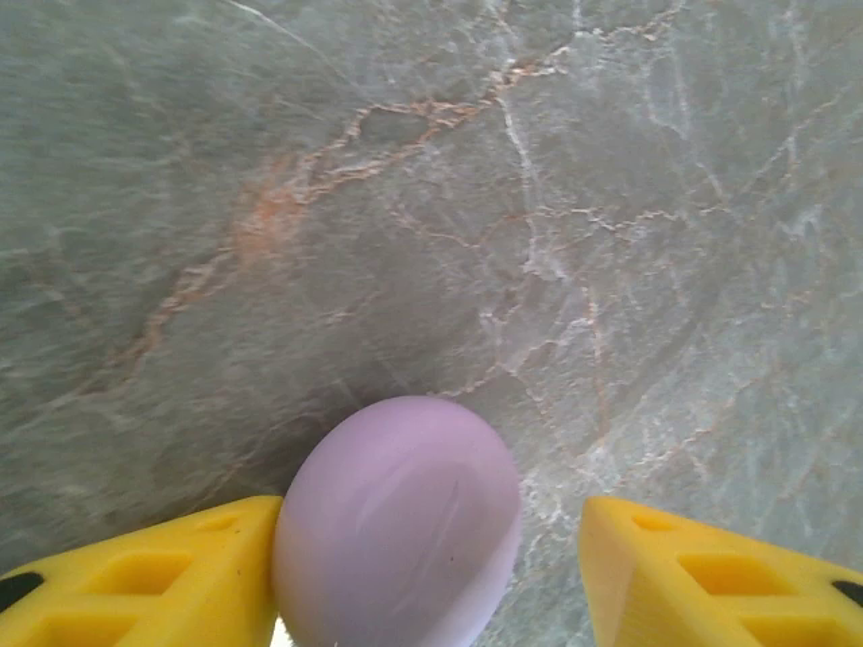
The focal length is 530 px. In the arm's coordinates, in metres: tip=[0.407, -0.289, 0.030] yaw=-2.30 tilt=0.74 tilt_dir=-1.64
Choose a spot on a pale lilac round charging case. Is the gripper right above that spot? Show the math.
Pale lilac round charging case: pixel (399, 529)
Spot straight below the gripper: (431, 521)
Gap right in the image ≈ -0.012 m
Gap up in the image ≈ 0.005 m
Image right, in the arm's axes = (cos(yaw), sin(yaw)) = (cos(-2.30), sin(-2.30)) = (-0.666, -0.746)
Image up, in the arm's axes = (-sin(yaw), cos(yaw)) = (0.746, -0.666)
Move = gap right × image right + gap up × image up = -0.012 × (-0.666, -0.746) + 0.005 × (0.746, -0.666) = (0.012, 0.006) m
Target = tip + move = (0.407, -0.289) + (0.012, 0.006) = (0.419, -0.283) m
Distance to move = √(0.012² + 0.006²) = 0.013 m
Lined up (within 0.02 m)? 0.013 < 0.02, so yes
